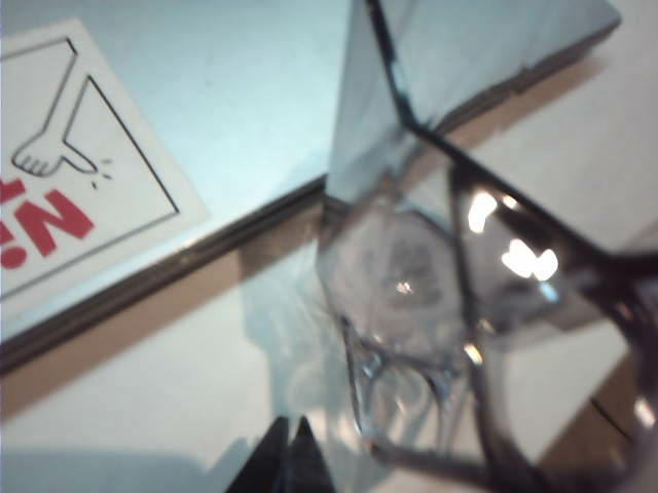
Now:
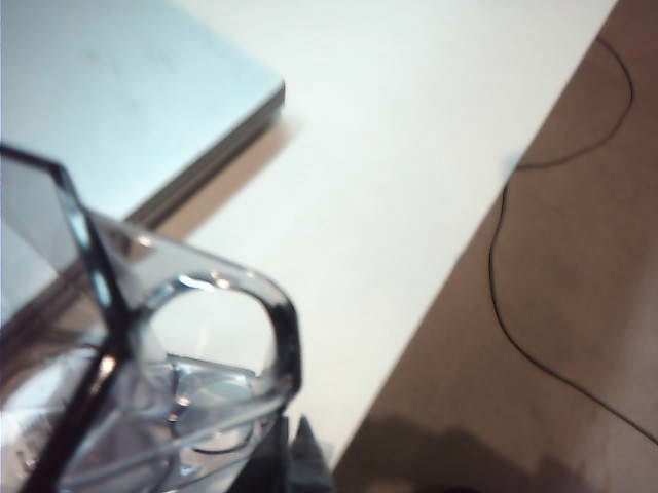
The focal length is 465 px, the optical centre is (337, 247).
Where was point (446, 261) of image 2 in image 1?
out of view
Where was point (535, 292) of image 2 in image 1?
hidden
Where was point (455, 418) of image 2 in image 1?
hidden
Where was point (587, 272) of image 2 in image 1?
out of view
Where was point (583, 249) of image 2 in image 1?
out of view
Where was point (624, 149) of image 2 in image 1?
out of view
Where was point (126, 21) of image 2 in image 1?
out of view
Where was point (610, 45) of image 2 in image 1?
out of view
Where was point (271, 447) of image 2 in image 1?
on the gripper
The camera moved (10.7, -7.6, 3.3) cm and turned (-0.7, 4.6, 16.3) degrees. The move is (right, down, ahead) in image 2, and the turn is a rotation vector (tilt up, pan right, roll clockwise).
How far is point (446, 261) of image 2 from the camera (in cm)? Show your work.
Same point in image 1: out of view, so can't triangulate
Estimated depth ≈ 19.9 cm
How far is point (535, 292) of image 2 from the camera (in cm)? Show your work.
Same point in image 1: hidden, so can't triangulate
Estimated depth ≈ 102.6 cm
